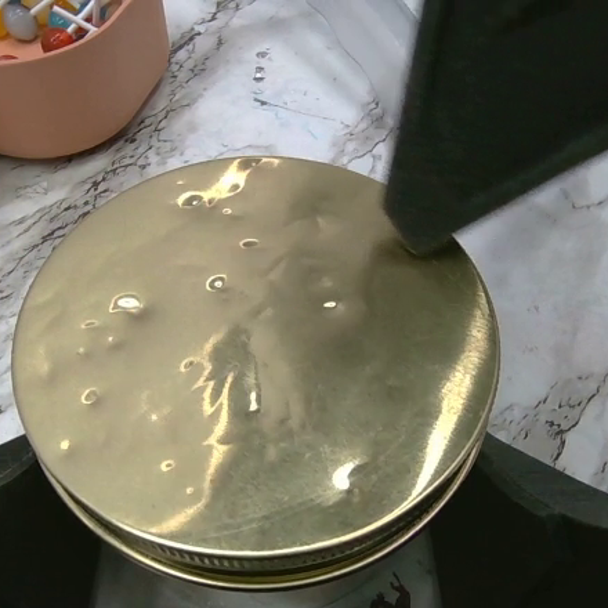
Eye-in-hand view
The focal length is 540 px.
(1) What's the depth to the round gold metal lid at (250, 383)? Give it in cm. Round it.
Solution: In camera coordinates, the round gold metal lid at (250, 383) has a depth of 8 cm.
